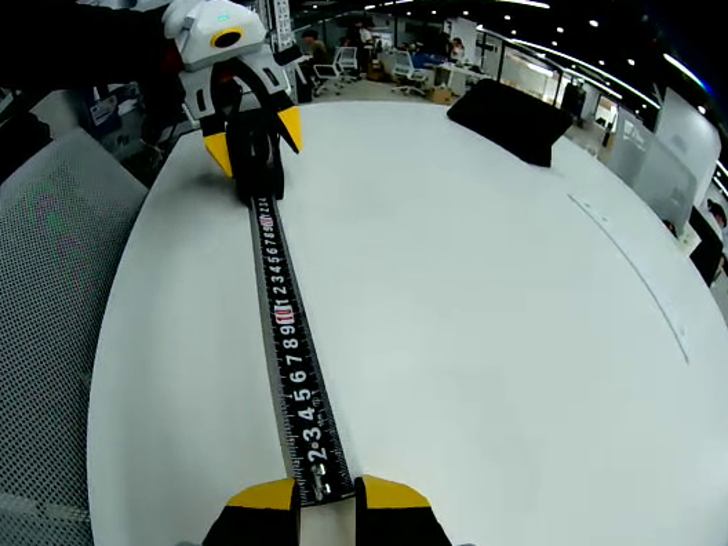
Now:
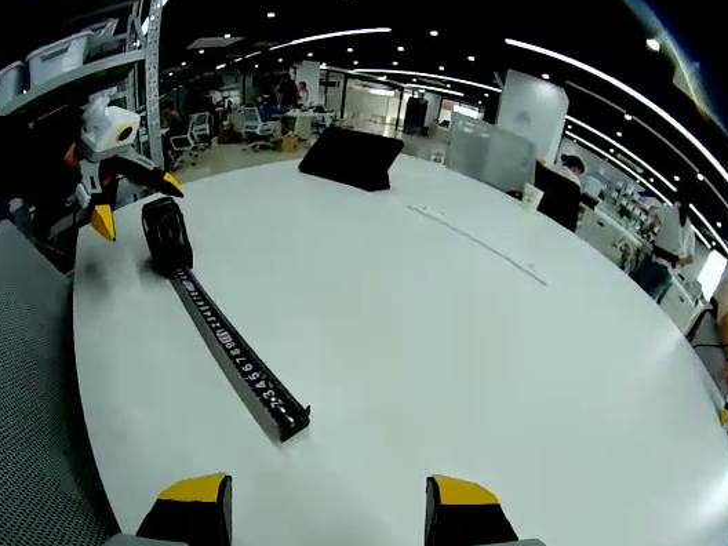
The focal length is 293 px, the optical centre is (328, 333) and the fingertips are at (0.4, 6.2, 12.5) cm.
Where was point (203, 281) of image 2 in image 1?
[286, 222]
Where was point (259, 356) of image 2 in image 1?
[315, 347]
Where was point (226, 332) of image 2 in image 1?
[289, 306]
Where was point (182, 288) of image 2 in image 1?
[257, 225]
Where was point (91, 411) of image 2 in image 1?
[107, 346]
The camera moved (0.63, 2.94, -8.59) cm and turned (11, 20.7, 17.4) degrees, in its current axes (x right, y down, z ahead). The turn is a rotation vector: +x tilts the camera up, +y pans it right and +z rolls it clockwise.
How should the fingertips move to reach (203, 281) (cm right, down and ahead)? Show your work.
Same point in image 1: (286, 222)
Lens distortion: too large to triangulate
Depth ≈ 28.7 cm
Right of the camera ≈ -13.2 cm
Down from the camera ≈ -5.4 cm
Offset = (right, down, depth) - fingertips = (-13.2, -5.4, 28.7) - (0.4, 6.2, 12.5) = (-13.6, -11.6, 16.2) cm
Between the fingers? no
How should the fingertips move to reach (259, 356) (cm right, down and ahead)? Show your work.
Same point in image 1: (315, 347)
Lens distortion: small
Without the rotation = (315, 347) rotated by (-11, -20.7, -17.4) degrees = (216, 429)
Shift in y = 429 - 356 = 73 px
Pixels from centre = 429 - 333 = 96 px
Depth = (focal length · move down - pixels from centre · move ahead) / shift = (293 · 2.94 - 96 · (-8.59)) / 73 = (861.42 - (-824.64)) / 73 = 1686.06 / 73 = 23.1 cm
Right of the camera = (x - centre x) · depth / focal length = (259 - 328) · 23.1 / 293 = -5.4 cm
Down from the camera = (y - centre y) · depth / focal length = (356 - 333) · 23.1 / 293 = 1.8 cm
Offset = (right, down, depth) - fingertips = (-5.4, 1.8, 23.1) - (0.4, 6.2, 12.5) = (-5.8, -4.4, 10.6) cm
Between the fingers? no
